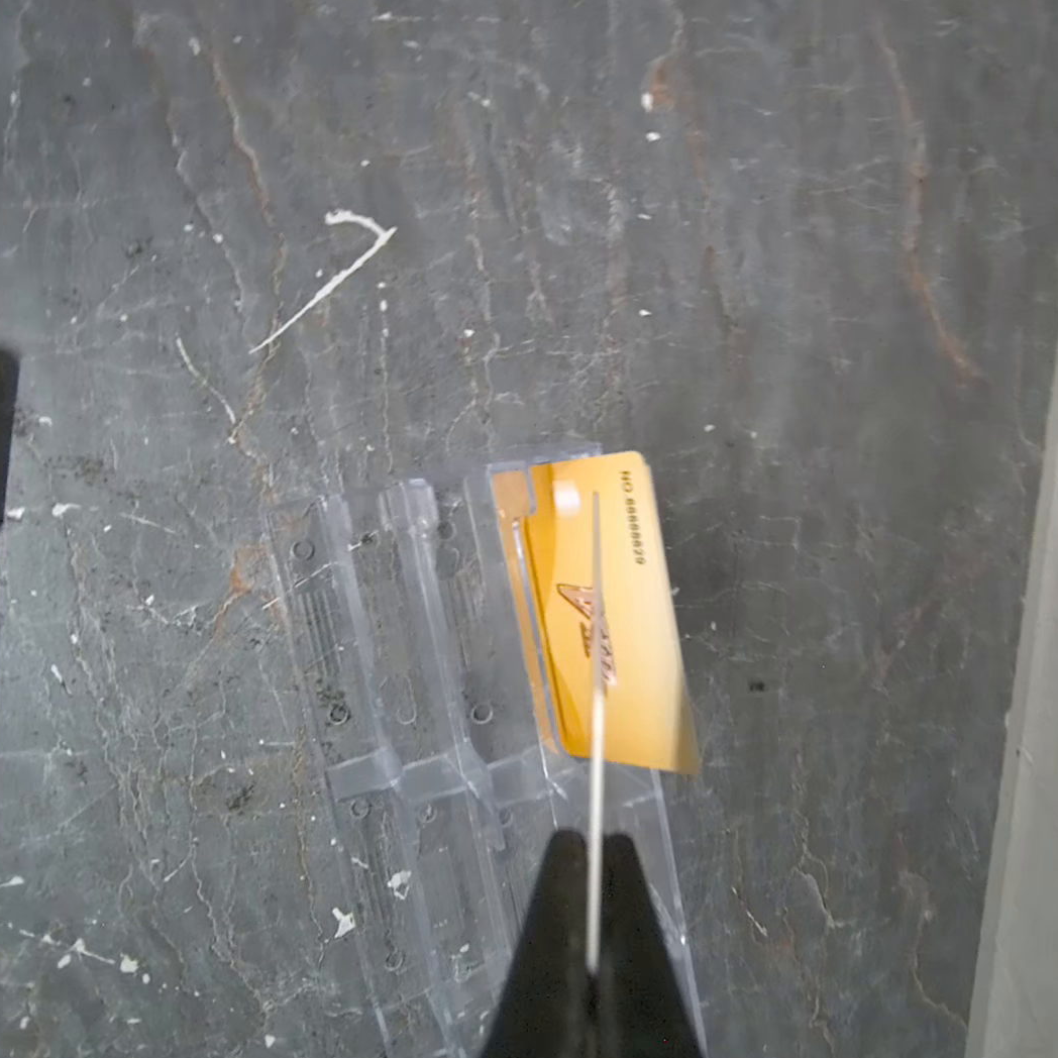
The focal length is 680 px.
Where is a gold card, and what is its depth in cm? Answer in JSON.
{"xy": [548, 494], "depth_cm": 19.4}
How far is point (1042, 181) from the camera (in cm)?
37.9
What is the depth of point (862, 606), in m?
0.35
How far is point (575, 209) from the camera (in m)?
0.29
